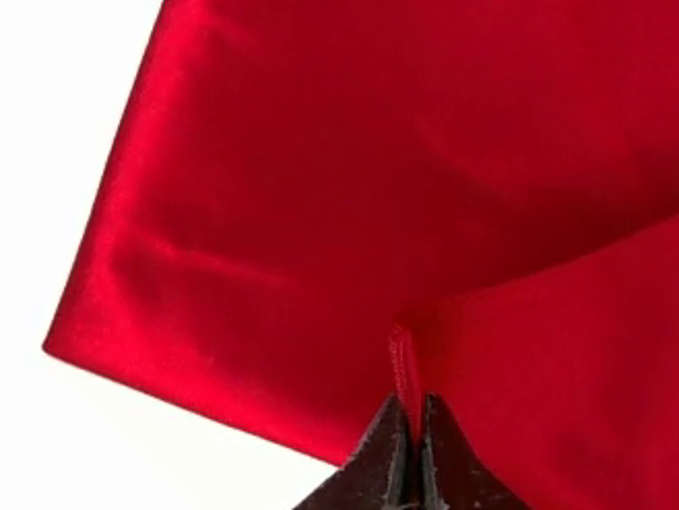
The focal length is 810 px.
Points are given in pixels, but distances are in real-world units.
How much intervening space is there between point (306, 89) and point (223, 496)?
0.109m

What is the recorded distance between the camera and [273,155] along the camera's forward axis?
20.4cm

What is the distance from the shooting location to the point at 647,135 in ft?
0.656

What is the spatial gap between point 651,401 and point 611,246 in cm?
4.0

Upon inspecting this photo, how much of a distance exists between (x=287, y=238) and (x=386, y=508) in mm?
121

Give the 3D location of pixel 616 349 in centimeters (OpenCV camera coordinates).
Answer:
(6.9, 2.4, 19.5)

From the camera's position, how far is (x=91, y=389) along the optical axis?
0.215 metres

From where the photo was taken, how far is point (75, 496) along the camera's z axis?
0.221 meters

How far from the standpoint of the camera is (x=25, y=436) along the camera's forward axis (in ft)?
0.716

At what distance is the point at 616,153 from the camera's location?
0.201 meters

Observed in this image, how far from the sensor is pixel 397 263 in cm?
20.5

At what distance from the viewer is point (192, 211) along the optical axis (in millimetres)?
206

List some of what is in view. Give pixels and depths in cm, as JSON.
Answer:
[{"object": "napkin", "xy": [589, 102], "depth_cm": 19.9}]

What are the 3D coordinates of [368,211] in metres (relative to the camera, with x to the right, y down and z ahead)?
(0.008, -0.011, 0.204)

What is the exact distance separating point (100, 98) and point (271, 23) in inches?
1.77
